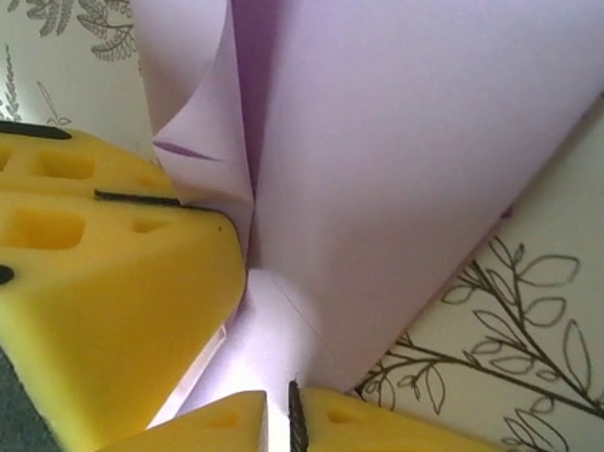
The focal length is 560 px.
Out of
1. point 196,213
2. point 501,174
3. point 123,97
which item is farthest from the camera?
point 123,97

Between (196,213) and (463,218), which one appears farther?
(196,213)

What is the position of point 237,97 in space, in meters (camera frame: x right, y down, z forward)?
(-0.009, -0.018, 0.078)

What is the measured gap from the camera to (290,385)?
95mm

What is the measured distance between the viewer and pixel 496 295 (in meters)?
0.07

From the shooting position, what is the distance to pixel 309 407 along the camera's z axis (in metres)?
0.08

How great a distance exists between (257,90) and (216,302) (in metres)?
0.03

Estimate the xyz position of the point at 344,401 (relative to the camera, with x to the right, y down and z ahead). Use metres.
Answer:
(0.006, 0.026, 0.084)

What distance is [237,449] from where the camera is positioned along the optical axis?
0.07 m

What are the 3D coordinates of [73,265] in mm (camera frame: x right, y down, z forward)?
(-28, 5, 68)

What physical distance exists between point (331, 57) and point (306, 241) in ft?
0.09

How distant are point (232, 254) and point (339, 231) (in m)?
0.02

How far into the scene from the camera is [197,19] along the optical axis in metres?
0.07

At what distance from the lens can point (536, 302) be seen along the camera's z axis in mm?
63

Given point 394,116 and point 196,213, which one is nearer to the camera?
point 394,116

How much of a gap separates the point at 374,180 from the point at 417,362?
0.087ft

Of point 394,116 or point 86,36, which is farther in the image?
point 86,36

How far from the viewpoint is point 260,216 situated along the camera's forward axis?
0.290ft

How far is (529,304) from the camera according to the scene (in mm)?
64

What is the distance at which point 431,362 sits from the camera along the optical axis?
0.250ft

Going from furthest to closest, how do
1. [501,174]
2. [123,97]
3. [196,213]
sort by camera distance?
[123,97], [196,213], [501,174]

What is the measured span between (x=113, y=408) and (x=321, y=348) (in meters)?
0.03
